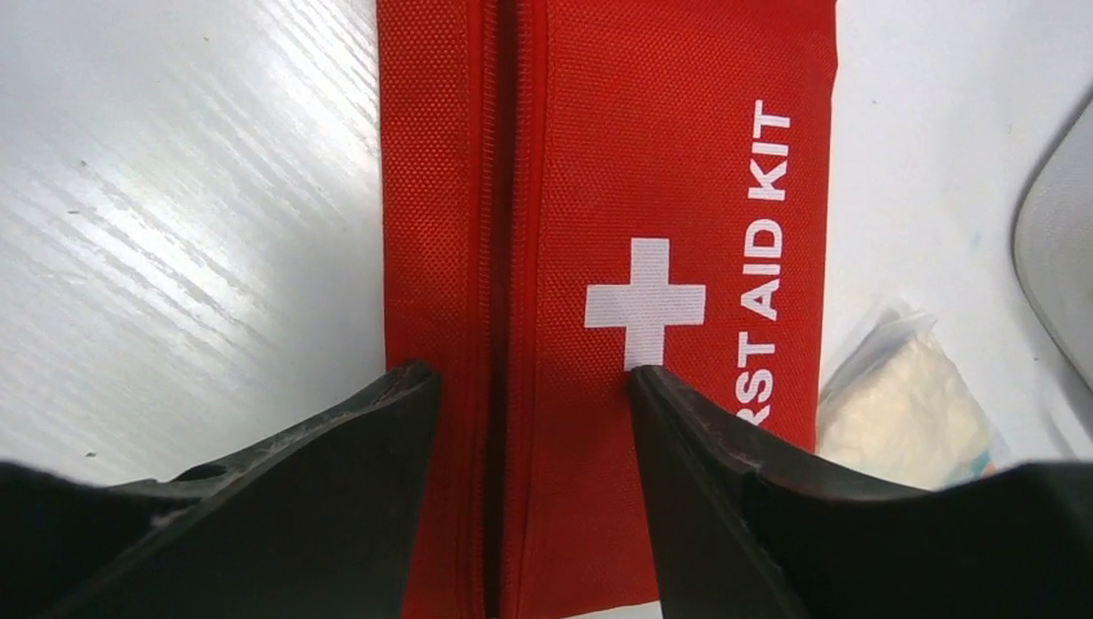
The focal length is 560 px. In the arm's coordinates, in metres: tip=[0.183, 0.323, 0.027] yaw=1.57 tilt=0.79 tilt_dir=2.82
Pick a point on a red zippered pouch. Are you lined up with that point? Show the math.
Red zippered pouch: pixel (605, 128)
Going straight down, the gripper lands at: (533, 375)
Error right in the image: about 0.015 m
Error up in the image: about 0.063 m
Image right, in the arm's axes = (cos(yaw), sin(yaw)) = (cos(1.57), sin(1.57)) = (0.001, 1.000)
Image up, in the arm's axes = (-sin(yaw), cos(yaw)) = (-1.000, 0.001)
Move = error right * image right + error up * image up = 0.015 * (0.001, 1.000) + 0.063 * (-1.000, 0.001) = (-0.063, 0.015) m
Target = tip + move = (0.183, 0.323) + (-0.063, 0.015) = (0.120, 0.338) m
Length of the move = sqrt((-0.063)^2 + 0.015^2) = 0.065 m
Lined up (within 0.02 m)? 0.065 >= 0.02, so no
